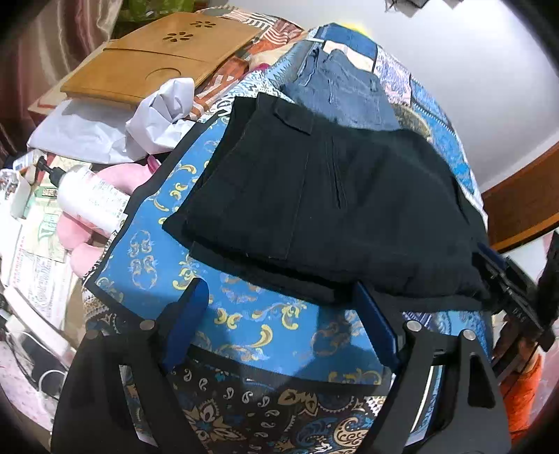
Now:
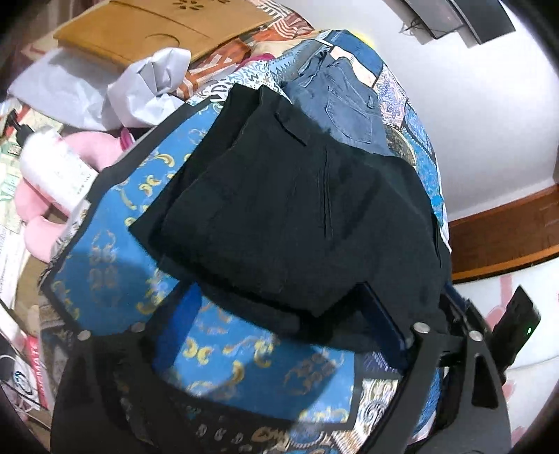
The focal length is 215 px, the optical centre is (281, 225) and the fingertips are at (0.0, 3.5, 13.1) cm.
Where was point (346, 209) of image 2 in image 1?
[358, 182]
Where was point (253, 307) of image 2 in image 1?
[275, 278]
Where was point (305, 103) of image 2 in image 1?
[307, 100]
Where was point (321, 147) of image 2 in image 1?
[326, 134]
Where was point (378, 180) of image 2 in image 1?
[386, 154]
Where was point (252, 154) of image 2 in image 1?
[256, 151]
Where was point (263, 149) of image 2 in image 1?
[268, 143]
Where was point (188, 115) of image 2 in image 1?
[201, 131]
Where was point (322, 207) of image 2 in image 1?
[334, 185]
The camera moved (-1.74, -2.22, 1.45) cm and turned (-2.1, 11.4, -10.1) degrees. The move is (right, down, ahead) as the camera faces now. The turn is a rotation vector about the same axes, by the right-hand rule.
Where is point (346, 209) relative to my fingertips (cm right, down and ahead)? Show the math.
In image 1: (358, 182)
Lens distortion: too large to triangulate
Estimated depth ≈ 16.8 cm
Right of the camera ≈ 5.3 cm
Down from the camera ≈ -1.3 cm
From the fingertips = (right, down, depth) - fingertips = (5.3, -1.3, 16.8) - (0.0, 3.5, 13.1) = (5.3, -4.8, 3.7) cm
Would the fingertips close on that exact spot? no
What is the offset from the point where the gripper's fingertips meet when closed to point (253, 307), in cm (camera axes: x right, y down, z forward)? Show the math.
In image 1: (275, 278)
Lens distortion: too large to triangulate
Estimated depth ≈ 11.1 cm
Right of the camera ≈ -1.5 cm
Down from the camera ≈ 4.5 cm
From the fingertips = (right, down, depth) - fingertips = (-1.5, 4.5, 11.1) - (0.0, 3.5, 13.1) = (-1.5, 1.0, -2.0) cm
Would the fingertips close on that exact spot? yes
